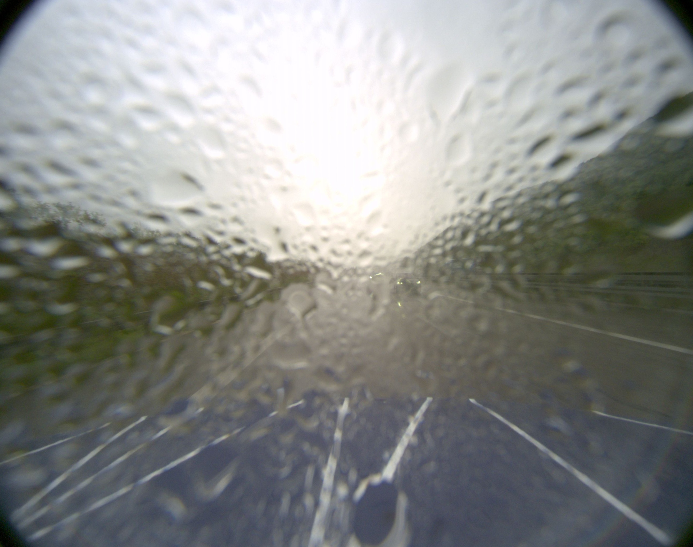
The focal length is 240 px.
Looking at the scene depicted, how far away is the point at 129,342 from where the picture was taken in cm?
709

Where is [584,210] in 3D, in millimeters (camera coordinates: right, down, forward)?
(57931, -16069, 59465)

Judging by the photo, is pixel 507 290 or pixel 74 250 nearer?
pixel 74 250

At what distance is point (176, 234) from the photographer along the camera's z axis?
839 inches

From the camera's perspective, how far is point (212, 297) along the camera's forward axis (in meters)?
15.5

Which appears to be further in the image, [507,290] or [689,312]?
[507,290]

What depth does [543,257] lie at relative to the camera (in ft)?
152

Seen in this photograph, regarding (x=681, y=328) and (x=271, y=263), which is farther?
(x=271, y=263)

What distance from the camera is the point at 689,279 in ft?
25.5

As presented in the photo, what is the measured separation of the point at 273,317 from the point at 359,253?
7751 mm

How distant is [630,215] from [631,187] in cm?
1457

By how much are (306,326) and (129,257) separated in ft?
43.8

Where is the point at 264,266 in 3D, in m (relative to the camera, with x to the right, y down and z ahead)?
(-12.08, -1.40, 35.22)

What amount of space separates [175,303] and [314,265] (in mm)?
65322

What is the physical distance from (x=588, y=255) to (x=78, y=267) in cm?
5499

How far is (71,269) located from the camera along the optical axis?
10.1 meters

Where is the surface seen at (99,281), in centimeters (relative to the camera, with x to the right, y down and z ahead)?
(-1067, 25, 1046)

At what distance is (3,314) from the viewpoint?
6727mm

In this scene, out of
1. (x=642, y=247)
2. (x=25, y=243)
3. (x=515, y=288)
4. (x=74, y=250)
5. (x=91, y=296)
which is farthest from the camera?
(x=642, y=247)

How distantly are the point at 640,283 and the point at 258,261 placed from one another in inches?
1443

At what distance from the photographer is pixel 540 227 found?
71.1 meters

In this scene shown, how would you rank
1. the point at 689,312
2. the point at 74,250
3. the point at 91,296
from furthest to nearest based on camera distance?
the point at 74,250 → the point at 91,296 → the point at 689,312

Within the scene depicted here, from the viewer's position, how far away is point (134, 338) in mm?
7908
